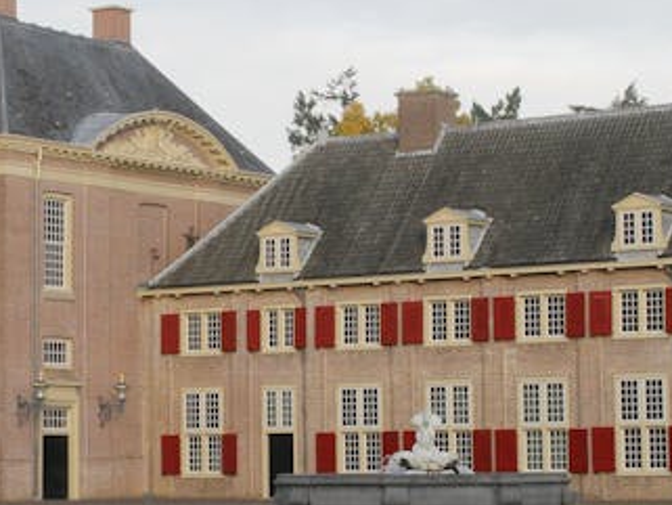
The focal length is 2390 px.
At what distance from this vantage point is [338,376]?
56.9 metres

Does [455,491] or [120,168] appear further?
[120,168]

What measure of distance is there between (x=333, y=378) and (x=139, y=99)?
1100cm

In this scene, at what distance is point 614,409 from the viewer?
52749 millimetres

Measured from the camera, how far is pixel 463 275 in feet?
180

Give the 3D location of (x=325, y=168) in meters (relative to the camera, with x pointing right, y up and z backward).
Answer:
(-0.27, 2.12, -60.81)

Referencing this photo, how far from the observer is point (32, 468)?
187 ft

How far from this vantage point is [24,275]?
57178 millimetres

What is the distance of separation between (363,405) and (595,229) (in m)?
7.17

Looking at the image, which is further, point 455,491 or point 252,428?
point 252,428

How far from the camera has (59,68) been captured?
201 feet

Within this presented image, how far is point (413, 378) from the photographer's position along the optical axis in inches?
2187

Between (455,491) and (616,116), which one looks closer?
(455,491)

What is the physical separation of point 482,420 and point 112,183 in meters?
11.8

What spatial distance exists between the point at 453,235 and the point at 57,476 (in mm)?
11523

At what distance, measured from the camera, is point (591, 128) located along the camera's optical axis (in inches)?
2238

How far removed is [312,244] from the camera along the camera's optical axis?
58.5 metres

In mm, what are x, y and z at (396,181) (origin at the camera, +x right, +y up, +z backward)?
(1482, 1742, -58808)

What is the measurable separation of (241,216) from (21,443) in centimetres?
858

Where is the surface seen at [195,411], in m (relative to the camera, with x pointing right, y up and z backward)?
(-3.50, -3.97, -59.61)

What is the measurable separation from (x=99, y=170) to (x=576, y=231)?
1267 cm
